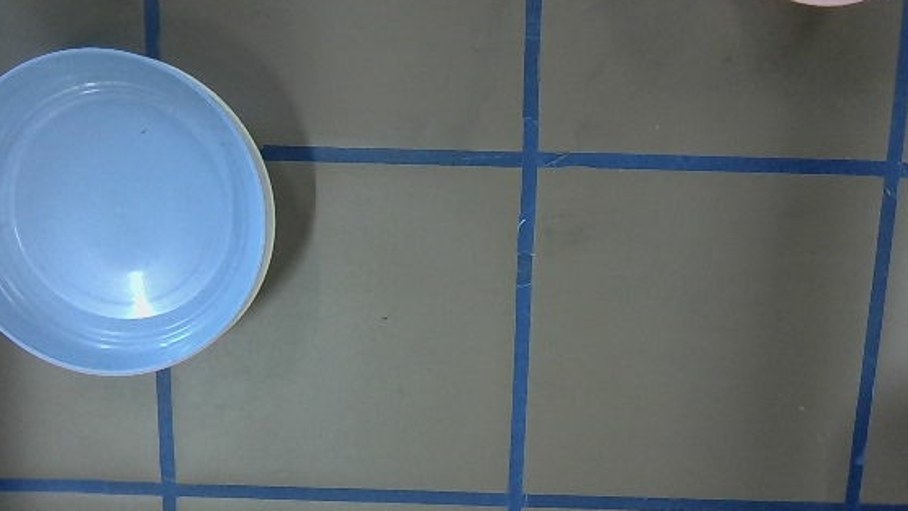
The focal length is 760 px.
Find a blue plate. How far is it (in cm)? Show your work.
Location: (117, 218)
Edges: (116, 51), (116, 373)
Size in pixels = 373 - 51 = 322 px
True size ≈ 20.3 cm
Distance = focal length × true size / size in pixels = 760 × 20.3 / 322 = 47.9 cm
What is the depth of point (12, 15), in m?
0.489
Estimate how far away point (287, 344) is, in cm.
52.3
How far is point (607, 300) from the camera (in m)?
0.514
